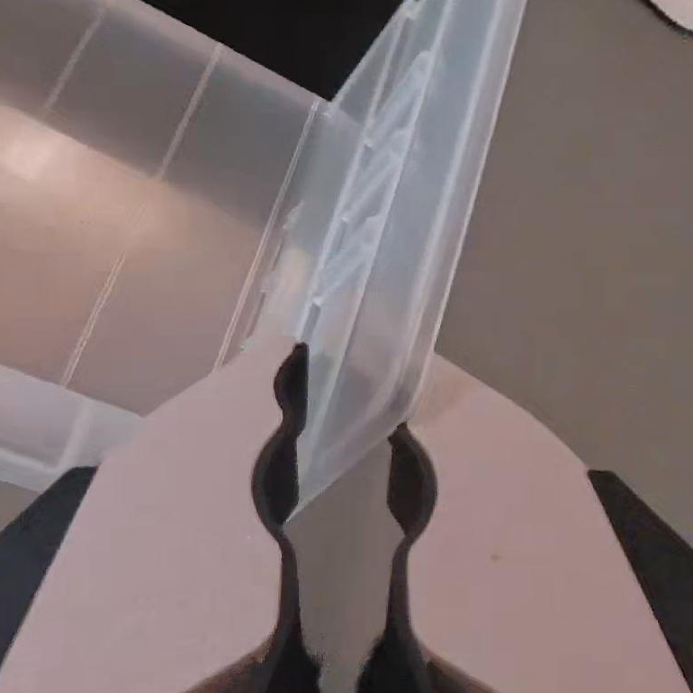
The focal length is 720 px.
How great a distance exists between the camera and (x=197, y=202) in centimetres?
21.8

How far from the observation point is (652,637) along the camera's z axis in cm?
7.1

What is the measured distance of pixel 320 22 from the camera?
21.2 centimetres

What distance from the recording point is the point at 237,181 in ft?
0.741

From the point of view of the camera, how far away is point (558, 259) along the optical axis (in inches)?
10.41

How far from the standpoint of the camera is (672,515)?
243 mm

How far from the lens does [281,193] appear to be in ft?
0.755

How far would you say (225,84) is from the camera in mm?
237
